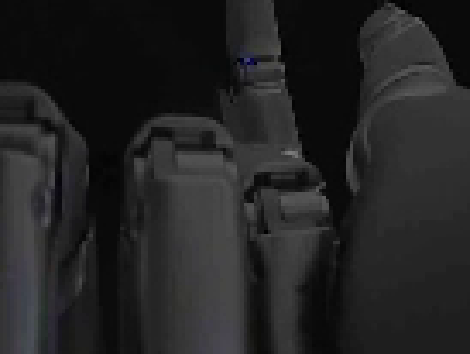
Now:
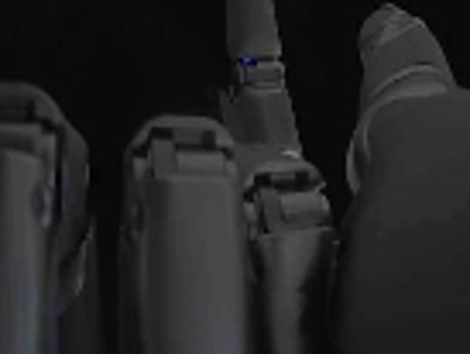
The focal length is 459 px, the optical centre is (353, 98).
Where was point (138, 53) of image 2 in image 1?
[134, 43]
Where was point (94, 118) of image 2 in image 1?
[92, 116]
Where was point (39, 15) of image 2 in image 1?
[34, 4]
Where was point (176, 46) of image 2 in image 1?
[172, 36]
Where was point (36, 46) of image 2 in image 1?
[30, 35]
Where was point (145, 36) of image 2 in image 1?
[141, 25]
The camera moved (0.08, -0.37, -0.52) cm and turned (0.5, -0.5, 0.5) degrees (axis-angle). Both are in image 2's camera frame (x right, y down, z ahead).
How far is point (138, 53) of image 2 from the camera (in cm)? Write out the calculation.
Match in image 1: (134, 43)
Lens distortion: too large to triangulate
Depth by eye ≈ 75.1 cm
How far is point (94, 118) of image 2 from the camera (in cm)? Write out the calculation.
Match in image 1: (92, 116)
Lens distortion: too large to triangulate
Depth by eye ≈ 72.5 cm
